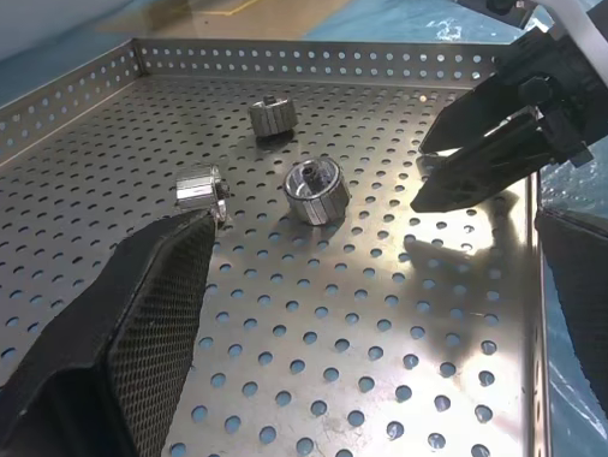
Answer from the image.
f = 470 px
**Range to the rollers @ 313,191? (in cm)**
~28.7 cm

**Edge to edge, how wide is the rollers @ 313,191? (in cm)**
~3.4 cm

